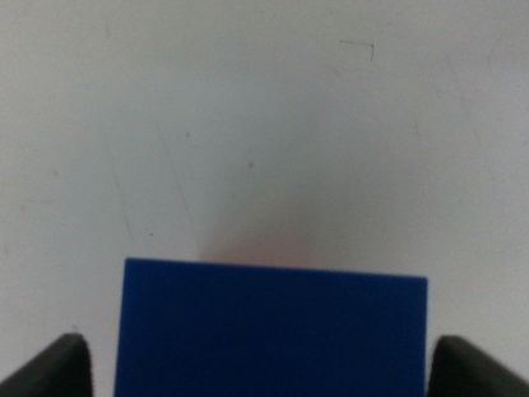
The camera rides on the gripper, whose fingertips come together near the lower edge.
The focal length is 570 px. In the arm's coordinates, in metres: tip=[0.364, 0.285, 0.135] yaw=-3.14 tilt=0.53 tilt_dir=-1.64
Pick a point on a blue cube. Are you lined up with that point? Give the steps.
Blue cube: pixel (269, 364)
Going straight down, the gripper lands at: (251, 388)
Offset right in the picture ~ 0.003 m
Offset up in the picture ~ 0.005 m
Picture right, in the arm's axes = (cos(yaw), sin(yaw)) = (cos(-3.14), sin(-3.14)) = (-1.000, -0.002)
Picture up, in the arm's axes = (-sin(yaw), cos(yaw)) = (0.002, -1.000)
Move = offset right * picture right + offset up * picture up = 0.003 * (-1.000, -0.002) + 0.005 * (0.002, -1.000) = (-0.003, -0.005) m
Target = tip + move = (0.364, 0.285) + (-0.003, -0.005) = (0.361, 0.280) m
Length of the move = sqrt((-0.003)**2 + (-0.005)**2) = 0.006 m
Lined up (within 0.02 m)? 0.006 < 0.02, so yes
